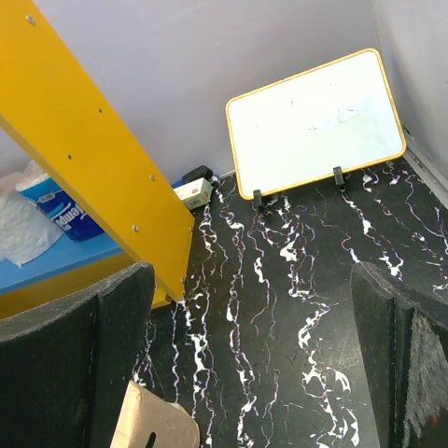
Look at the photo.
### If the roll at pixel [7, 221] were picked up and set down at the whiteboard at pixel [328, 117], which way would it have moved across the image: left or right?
right

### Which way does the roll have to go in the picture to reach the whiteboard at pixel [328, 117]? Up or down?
up

